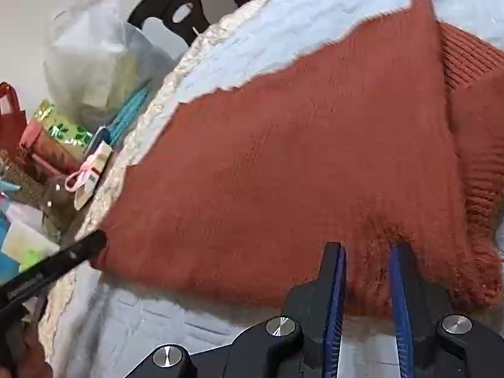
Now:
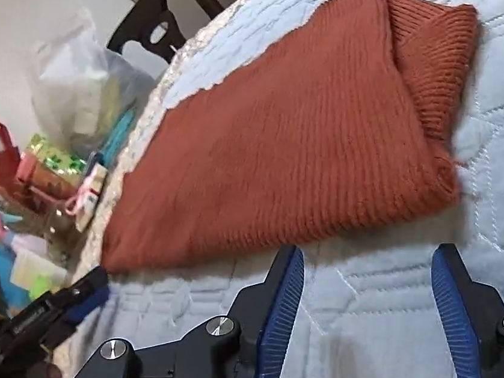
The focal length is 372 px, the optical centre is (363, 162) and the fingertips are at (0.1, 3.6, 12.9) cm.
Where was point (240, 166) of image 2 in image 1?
[255, 194]
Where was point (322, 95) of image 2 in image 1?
[358, 135]
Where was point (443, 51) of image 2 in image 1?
out of view
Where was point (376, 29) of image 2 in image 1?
[425, 68]
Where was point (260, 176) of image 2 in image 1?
[279, 219]
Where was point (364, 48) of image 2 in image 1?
[408, 88]
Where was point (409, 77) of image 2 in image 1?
[461, 140]
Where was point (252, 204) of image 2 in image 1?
[266, 250]
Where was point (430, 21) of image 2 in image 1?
[491, 73]
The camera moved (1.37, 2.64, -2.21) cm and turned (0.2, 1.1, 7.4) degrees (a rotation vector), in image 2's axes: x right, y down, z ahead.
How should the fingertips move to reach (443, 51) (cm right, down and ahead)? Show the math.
Same point in image 1: out of view, so can't triangulate
Depth ≈ 16.5 cm
Right of the camera ≈ 3.7 cm
Down from the camera ≈ -5.1 cm
From the fingertips = (right, down, depth) - fingertips = (3.7, -5.1, 16.5) - (0.1, 3.6, 12.9) = (3.6, -8.7, 3.6) cm
Between the fingers? no
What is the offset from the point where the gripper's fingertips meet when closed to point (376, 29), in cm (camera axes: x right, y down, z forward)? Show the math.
Same point in image 1: (425, 68)
Lens distortion: too large to triangulate
Depth ≈ 20.6 cm
Right of the camera ≈ 0.7 cm
Down from the camera ≈ -7.7 cm
From the fingertips = (right, down, depth) - fingertips = (0.7, -7.7, 20.6) - (0.1, 3.6, 12.9) = (0.6, -11.3, 7.7) cm
Between the fingers? no
